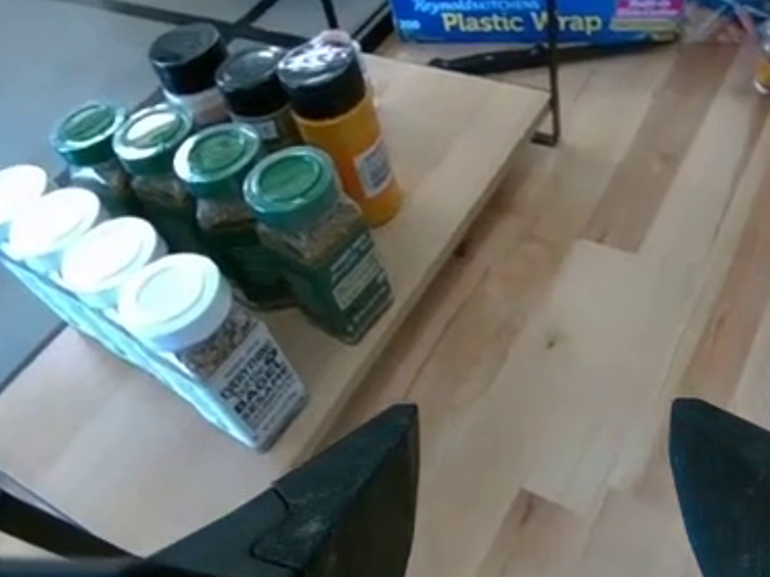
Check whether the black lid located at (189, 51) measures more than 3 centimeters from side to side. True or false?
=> True
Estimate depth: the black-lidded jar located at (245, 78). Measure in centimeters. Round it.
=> About 38 centimeters
